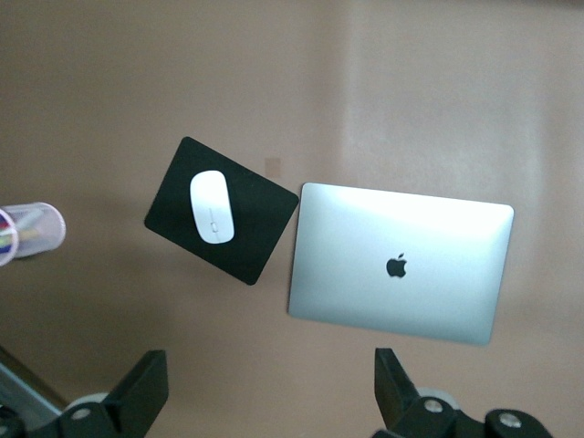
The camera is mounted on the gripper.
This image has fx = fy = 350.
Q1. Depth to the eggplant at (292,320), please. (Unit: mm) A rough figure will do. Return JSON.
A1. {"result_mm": null}

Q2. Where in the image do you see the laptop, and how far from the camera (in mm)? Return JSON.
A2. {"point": [401, 265], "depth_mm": 522}

